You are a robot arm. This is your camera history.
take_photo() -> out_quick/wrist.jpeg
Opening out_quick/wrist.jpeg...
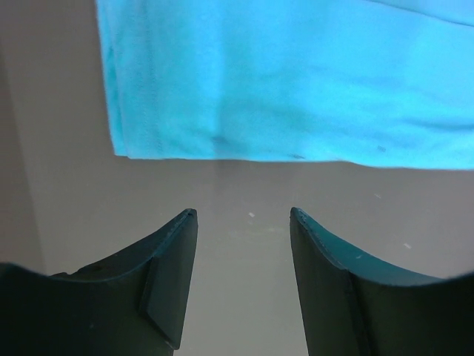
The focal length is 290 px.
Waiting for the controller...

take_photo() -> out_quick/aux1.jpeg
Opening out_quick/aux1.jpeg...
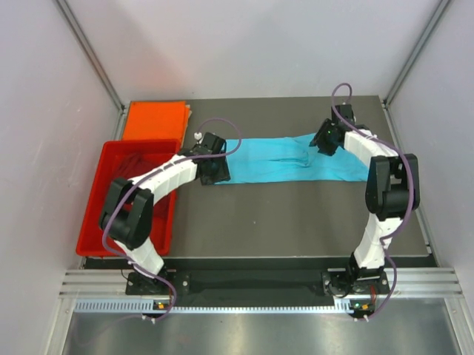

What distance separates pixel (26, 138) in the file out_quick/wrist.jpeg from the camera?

16.2 cm

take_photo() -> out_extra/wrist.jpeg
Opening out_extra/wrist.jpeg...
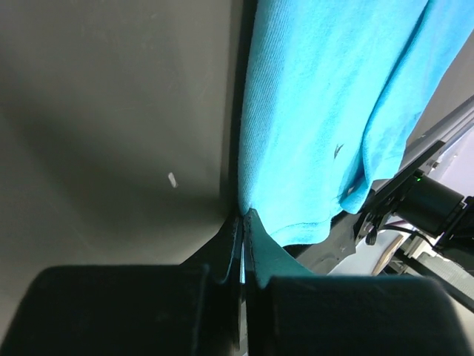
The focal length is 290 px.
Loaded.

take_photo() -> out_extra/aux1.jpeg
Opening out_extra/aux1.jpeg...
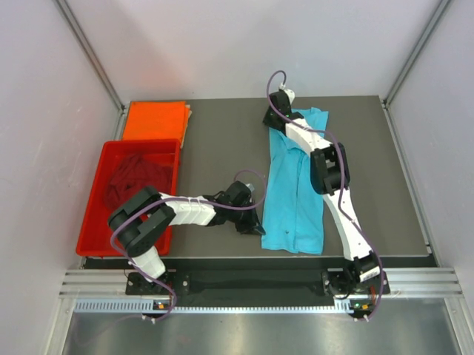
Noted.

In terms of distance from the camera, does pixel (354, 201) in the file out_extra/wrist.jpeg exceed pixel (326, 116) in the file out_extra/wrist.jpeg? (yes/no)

Yes

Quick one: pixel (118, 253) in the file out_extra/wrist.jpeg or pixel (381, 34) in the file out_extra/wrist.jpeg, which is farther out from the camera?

Pixel (381, 34) in the file out_extra/wrist.jpeg

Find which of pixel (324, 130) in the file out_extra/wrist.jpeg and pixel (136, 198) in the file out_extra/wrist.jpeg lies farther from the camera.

Pixel (324, 130) in the file out_extra/wrist.jpeg

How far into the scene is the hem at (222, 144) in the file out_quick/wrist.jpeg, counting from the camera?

18.2 cm

